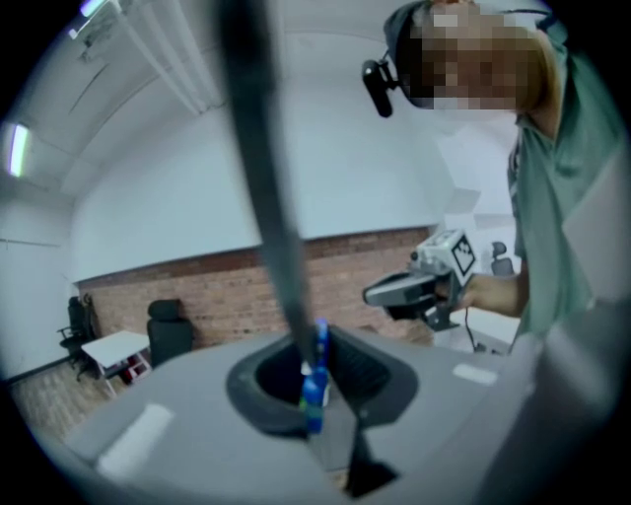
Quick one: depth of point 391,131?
It's 924 millimetres away.
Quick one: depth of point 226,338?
It's 905 millimetres away.
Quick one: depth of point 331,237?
It's 988 millimetres away.
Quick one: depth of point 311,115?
It's 884 millimetres away.
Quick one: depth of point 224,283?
It's 928 millimetres away.
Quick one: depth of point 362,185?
It's 879 millimetres away.
